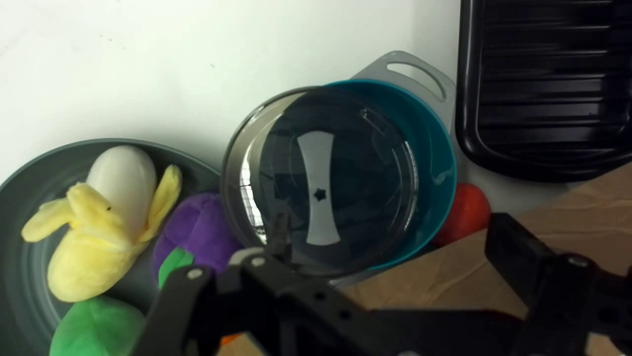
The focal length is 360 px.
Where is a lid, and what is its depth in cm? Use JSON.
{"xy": [321, 183], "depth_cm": 18.9}
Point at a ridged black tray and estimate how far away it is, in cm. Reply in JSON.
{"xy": [547, 86], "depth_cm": 27.2}
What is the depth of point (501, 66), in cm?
27.0
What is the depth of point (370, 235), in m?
0.206
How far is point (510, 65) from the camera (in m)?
0.270
